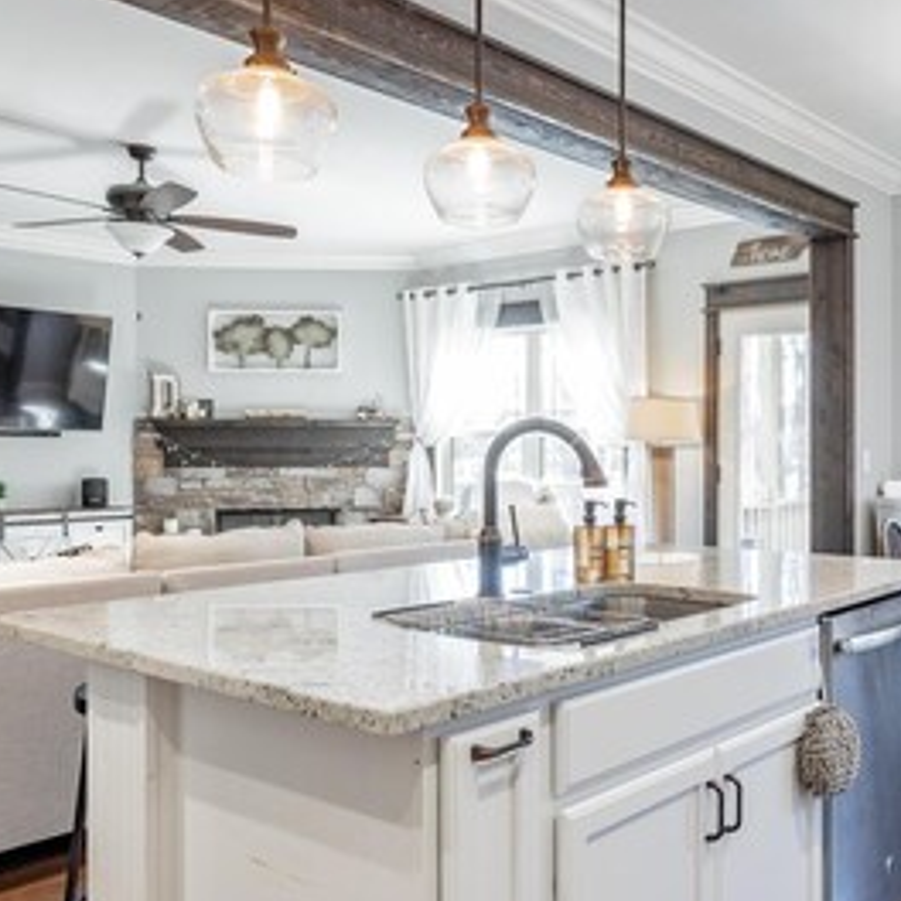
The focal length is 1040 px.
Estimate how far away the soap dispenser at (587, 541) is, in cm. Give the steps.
Edges: (588, 497), (589, 585)
True size ≈ 21.5 cm
Apparent size = √((589 - 588)² + (585 - 497)²) = 88 px
Depth = focal length · true size / apparent size = 1040 · 21.5 / 88 = 254.1 cm
